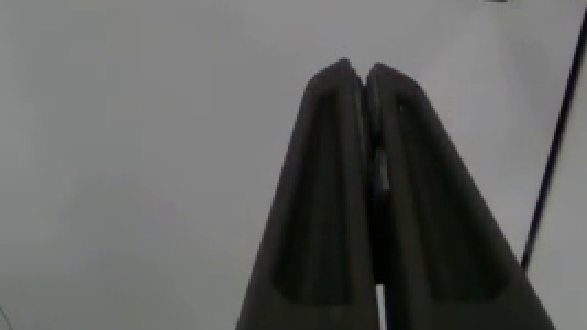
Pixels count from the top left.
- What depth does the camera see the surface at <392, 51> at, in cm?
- 33.2 cm.
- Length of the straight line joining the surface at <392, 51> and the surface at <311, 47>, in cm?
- 4.0 cm.
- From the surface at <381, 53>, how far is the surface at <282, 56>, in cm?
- 5.0 cm.
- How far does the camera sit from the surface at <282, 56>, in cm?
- 35.1 cm.
